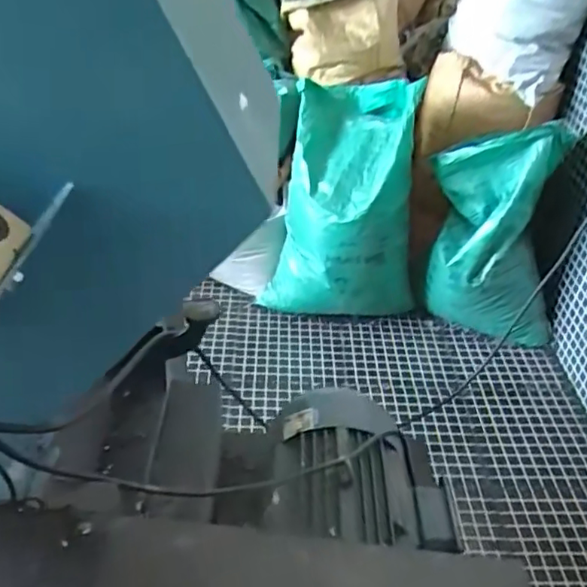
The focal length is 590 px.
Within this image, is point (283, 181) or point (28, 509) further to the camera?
point (283, 181)

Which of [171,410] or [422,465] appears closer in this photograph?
[171,410]

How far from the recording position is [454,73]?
1.642 m

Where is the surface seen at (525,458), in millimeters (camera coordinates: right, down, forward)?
(543, 386, 1373)

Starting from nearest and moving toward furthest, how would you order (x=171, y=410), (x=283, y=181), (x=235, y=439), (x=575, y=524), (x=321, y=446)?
1. (x=321, y=446)
2. (x=171, y=410)
3. (x=235, y=439)
4. (x=575, y=524)
5. (x=283, y=181)

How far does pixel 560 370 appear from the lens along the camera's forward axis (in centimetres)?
160.7

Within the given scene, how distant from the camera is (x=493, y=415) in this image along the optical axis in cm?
147.1

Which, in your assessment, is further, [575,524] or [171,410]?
[575,524]

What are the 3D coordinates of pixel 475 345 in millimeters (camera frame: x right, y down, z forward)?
(515, 146, 1663)

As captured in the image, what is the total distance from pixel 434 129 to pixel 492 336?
2.104 ft

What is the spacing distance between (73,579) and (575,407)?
4.366ft

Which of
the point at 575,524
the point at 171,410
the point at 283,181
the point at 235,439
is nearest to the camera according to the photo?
the point at 171,410

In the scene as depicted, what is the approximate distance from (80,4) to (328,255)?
128.3 centimetres

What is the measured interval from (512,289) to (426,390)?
34.8 cm

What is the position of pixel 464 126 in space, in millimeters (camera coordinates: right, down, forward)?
(495, -482, 1699)

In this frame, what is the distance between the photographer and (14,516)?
599 mm

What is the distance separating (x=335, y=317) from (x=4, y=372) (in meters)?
1.133

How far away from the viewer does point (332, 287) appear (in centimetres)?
161.7

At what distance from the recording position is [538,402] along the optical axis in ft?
5.000

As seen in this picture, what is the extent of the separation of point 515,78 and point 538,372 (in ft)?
2.612

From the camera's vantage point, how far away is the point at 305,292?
1.635 m

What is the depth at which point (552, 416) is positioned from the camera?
1482 millimetres

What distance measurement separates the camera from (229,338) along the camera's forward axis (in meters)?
1.651
